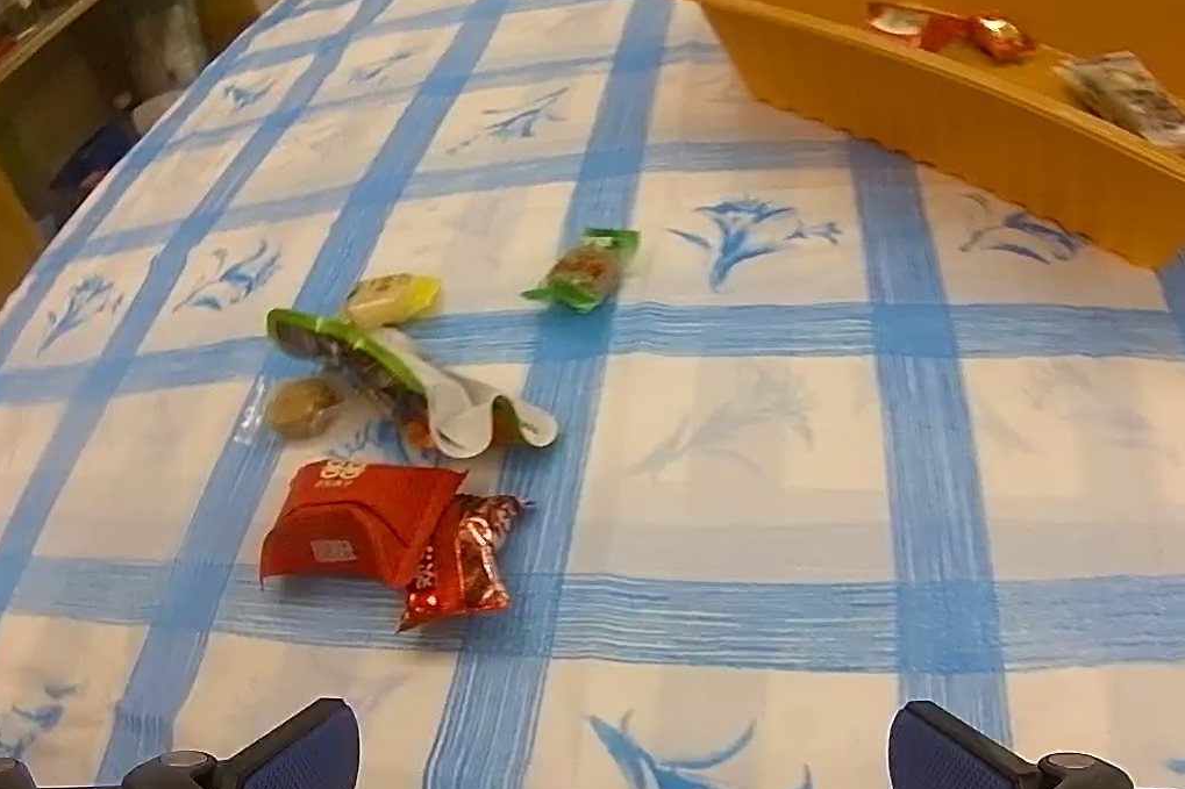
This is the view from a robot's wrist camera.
Planning a pinch grasp: is the red snack pack located at <351, 518> narrower than the 1 cm finger gap?
Answer: No.
The orange plastic tray or the red snack packet located at <455, 581>, farther from camera?
Answer: The orange plastic tray is the more distant one.
So how far away from us is the red snack pack located at <351, 518> in this picture? No need to be exact.
Answer: The depth is 24 cm.
